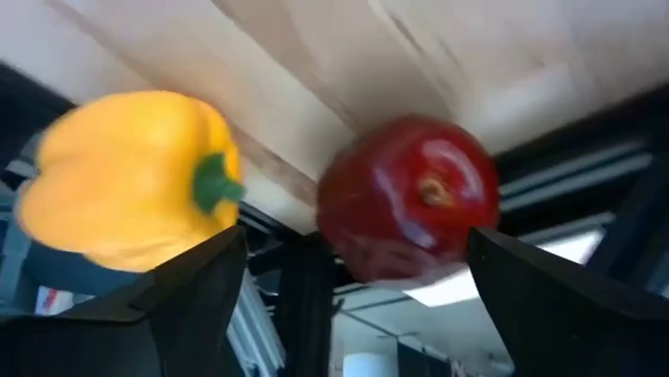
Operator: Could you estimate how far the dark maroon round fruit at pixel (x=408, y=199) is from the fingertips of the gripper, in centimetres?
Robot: 3.3 centimetres
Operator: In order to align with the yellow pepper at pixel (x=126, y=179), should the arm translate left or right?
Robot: left
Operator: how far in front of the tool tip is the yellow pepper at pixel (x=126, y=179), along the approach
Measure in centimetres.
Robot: 2.4 centimetres
